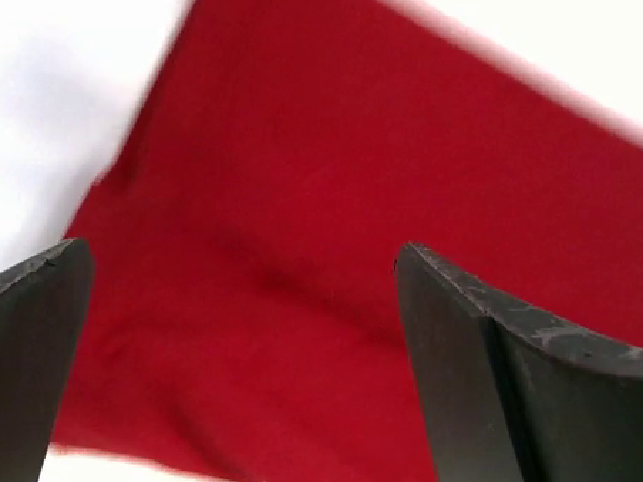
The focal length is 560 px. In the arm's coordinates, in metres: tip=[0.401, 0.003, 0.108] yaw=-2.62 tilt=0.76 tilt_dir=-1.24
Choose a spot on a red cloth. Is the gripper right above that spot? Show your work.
Red cloth: at (315, 132)
Where the gripper would land: (212, 199)
Offset right in the picture ≈ 0.045 m
Offset up in the picture ≈ 0.028 m
Picture right, in the arm's axes = (cos(yaw), sin(yaw)) = (cos(-2.62), sin(-2.62)) = (-0.867, -0.498)
Picture up, in the arm's axes = (-sin(yaw), cos(yaw)) = (0.498, -0.867)
Move = offset right × picture right + offset up × picture up = 0.045 × (-0.867, -0.498) + 0.028 × (0.498, -0.867) = (-0.025, -0.047) m
Target = tip + move = (0.401, 0.003) + (-0.025, -0.047) = (0.376, -0.044) m
Length of the move = √((-0.025)² + (-0.047)²) = 0.053 m
Lined up (within 0.02 m)? 0.053 ≥ 0.02, so no
